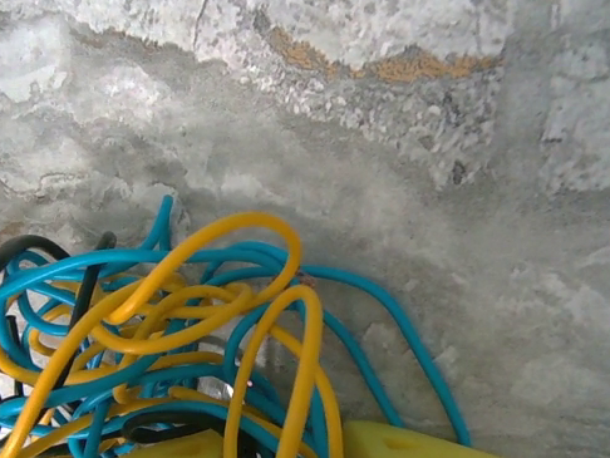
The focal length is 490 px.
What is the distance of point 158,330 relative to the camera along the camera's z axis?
8.5 centimetres

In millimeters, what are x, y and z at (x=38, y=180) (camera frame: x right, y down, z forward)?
(-61, -11, 110)

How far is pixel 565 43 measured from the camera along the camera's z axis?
68mm

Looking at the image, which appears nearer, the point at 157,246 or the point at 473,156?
the point at 473,156

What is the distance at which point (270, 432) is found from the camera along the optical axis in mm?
77

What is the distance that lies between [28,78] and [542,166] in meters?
0.103

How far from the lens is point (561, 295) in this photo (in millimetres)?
74

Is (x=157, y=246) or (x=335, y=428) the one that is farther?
(x=157, y=246)

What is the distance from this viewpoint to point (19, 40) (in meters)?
0.105

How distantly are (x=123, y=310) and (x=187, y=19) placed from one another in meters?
0.052

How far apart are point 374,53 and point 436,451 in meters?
0.063

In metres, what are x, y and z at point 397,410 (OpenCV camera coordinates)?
(0.017, 0.033, 0.087)

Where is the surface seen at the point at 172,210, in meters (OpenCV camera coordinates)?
(-0.026, -0.004, 0.097)

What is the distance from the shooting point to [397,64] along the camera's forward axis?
77mm

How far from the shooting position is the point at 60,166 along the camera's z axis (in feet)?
0.349

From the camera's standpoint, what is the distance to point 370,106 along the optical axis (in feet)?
0.261

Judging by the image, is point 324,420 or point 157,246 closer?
point 324,420

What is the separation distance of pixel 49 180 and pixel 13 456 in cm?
5.9

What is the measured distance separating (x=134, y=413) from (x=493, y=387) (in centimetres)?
6.2

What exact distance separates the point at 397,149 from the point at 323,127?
1.3 cm

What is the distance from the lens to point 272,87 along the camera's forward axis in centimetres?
8.5
